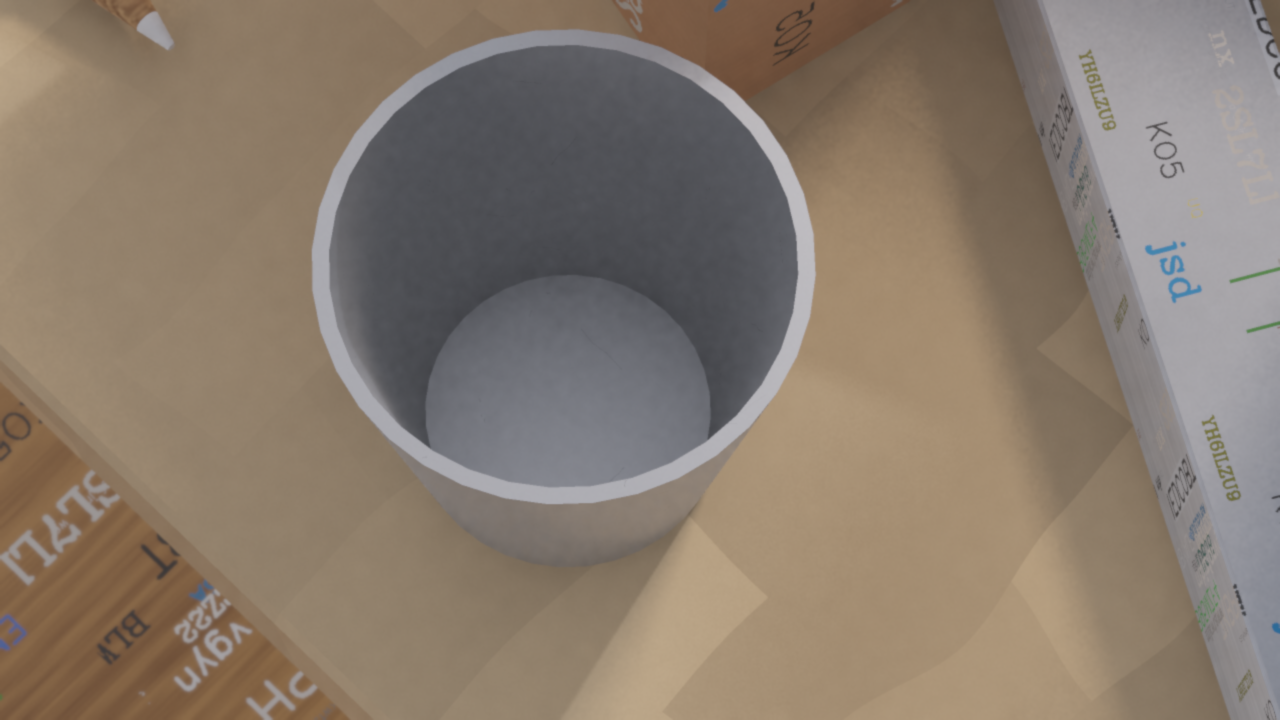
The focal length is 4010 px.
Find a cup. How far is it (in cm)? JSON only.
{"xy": [564, 286], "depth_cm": 79.7}
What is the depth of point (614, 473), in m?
0.785
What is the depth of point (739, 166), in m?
0.727
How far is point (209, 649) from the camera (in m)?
1.680
